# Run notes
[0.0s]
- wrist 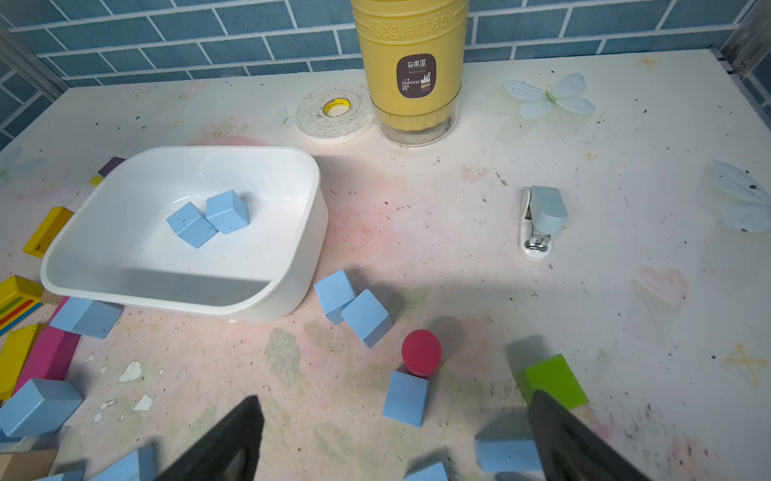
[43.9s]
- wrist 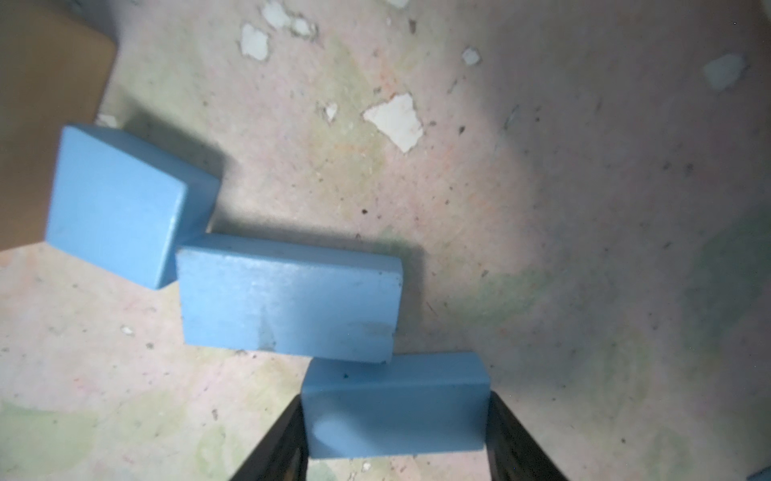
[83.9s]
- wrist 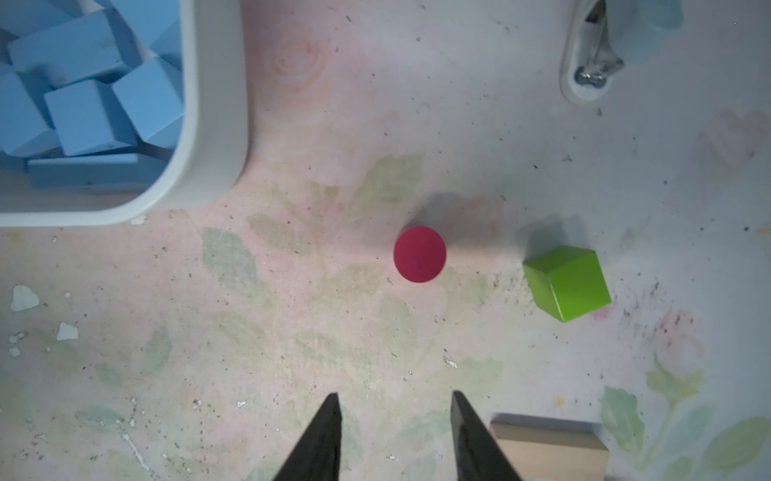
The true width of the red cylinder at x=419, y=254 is 2.9 centimetres.
